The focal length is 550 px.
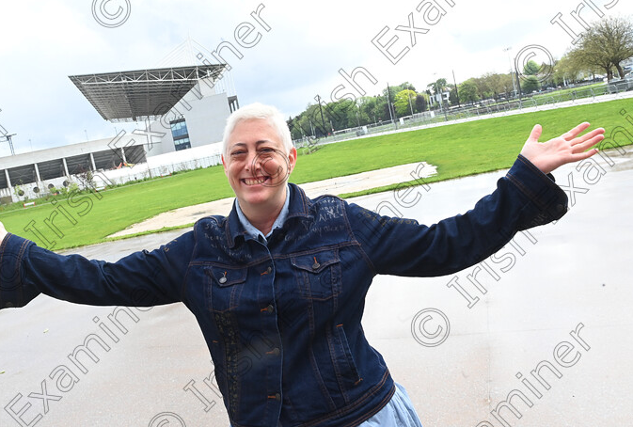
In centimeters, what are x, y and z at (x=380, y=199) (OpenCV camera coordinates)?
(165, -35, 1437)

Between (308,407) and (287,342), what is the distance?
221 millimetres

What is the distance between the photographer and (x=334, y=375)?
5.94 feet

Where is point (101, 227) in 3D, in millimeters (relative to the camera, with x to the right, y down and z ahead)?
(-8705, 551, 21876)

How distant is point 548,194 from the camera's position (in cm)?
186

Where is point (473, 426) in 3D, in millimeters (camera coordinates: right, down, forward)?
(1011, 1376, 3628)

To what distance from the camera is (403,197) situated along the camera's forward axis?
1391 centimetres

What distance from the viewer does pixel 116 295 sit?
2.06 metres

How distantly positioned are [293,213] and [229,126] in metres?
0.42

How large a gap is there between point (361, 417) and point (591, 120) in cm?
2640

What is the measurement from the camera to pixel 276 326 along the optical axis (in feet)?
5.85

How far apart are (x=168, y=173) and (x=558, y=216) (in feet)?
230

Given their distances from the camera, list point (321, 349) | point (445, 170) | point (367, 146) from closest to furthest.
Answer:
point (321, 349), point (445, 170), point (367, 146)

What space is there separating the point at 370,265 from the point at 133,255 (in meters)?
0.90

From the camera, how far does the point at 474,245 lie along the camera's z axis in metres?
1.87

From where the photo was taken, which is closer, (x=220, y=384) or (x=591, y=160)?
(x=220, y=384)

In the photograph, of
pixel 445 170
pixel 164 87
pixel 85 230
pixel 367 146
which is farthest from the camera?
pixel 164 87

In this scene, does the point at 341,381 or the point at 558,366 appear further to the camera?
the point at 558,366

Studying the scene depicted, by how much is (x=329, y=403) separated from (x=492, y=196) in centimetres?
87

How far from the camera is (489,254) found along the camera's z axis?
6.32 ft

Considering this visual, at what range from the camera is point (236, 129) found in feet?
6.49

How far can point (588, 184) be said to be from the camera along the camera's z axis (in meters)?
10.8

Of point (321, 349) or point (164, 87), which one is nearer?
point (321, 349)
